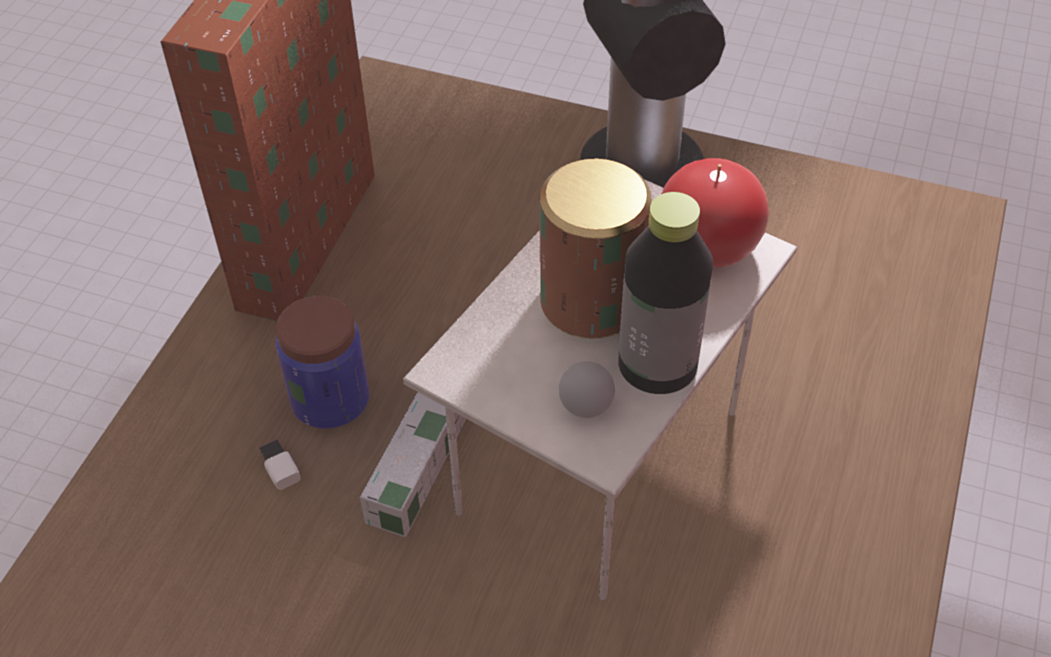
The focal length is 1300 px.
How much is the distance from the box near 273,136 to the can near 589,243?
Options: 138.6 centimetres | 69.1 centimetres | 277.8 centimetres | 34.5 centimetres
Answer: 34.5 centimetres
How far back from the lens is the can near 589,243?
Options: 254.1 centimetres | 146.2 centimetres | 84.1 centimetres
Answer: 84.1 centimetres
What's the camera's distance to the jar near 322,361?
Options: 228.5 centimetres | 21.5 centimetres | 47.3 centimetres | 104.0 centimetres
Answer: 104.0 centimetres
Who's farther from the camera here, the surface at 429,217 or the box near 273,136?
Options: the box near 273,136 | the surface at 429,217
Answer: the surface at 429,217
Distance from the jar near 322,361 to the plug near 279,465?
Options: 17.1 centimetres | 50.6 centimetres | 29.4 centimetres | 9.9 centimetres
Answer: 9.9 centimetres
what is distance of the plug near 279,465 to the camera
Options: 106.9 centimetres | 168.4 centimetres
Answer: 106.9 centimetres
